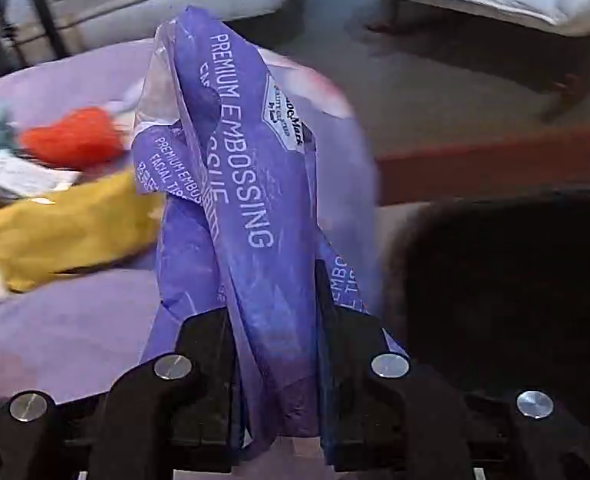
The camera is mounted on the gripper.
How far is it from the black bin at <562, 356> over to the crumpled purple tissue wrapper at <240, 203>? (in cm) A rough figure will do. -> 40
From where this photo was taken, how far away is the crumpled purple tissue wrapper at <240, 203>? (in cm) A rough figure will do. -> 10
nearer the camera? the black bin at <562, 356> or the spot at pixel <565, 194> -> spot at pixel <565, 194>
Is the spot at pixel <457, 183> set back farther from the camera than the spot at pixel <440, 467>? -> Yes
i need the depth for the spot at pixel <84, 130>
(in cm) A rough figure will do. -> 34
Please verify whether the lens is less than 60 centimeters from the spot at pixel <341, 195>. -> Yes
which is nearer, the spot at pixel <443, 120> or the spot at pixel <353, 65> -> spot at pixel <443, 120>
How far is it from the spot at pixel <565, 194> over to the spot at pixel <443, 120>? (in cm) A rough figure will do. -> 85
